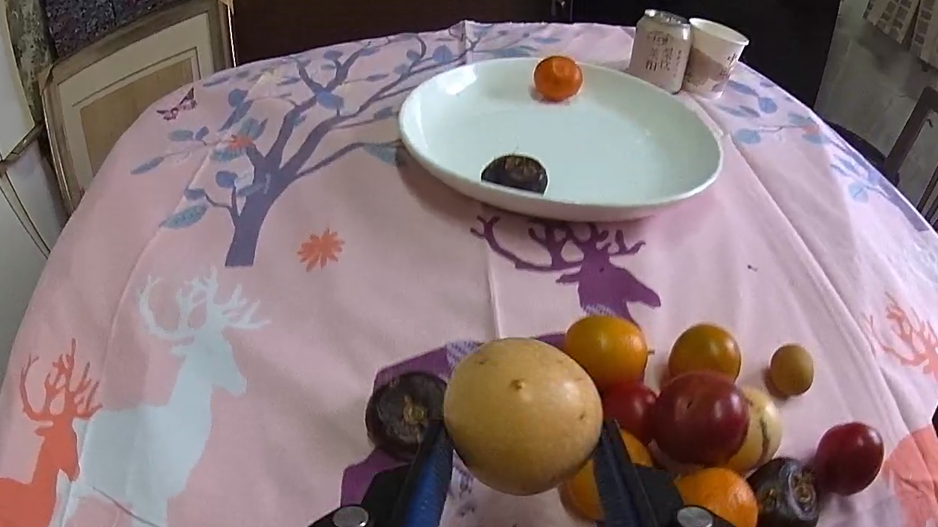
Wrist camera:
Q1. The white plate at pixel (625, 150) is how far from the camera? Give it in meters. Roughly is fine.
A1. That's 0.36 meters.

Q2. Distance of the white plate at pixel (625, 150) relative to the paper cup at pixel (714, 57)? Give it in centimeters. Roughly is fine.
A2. roughly 21 centimeters

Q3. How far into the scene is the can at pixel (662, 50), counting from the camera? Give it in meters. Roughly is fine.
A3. Roughly 0.42 meters.

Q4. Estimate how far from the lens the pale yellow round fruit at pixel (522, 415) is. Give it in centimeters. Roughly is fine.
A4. Maybe 10 centimeters.

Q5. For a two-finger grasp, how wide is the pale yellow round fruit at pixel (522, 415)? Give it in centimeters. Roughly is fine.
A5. About 4 centimeters across.

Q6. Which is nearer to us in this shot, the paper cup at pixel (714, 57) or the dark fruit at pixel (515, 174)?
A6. Should be the dark fruit.

